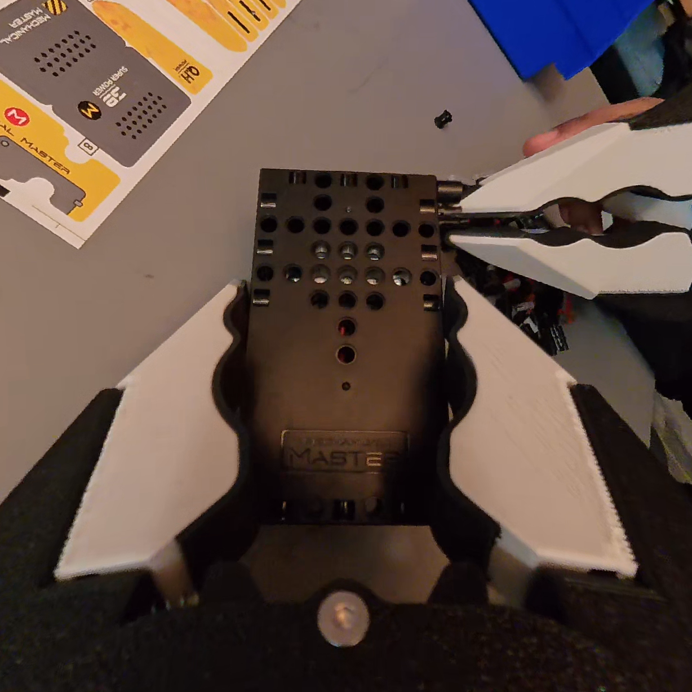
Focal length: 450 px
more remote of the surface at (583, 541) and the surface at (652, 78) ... the surface at (652, 78)
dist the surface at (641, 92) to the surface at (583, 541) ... 1616 millimeters
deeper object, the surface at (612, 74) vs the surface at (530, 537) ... the surface at (612, 74)
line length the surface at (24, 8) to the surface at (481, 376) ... 169 millimeters
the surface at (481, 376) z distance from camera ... 95 millimeters
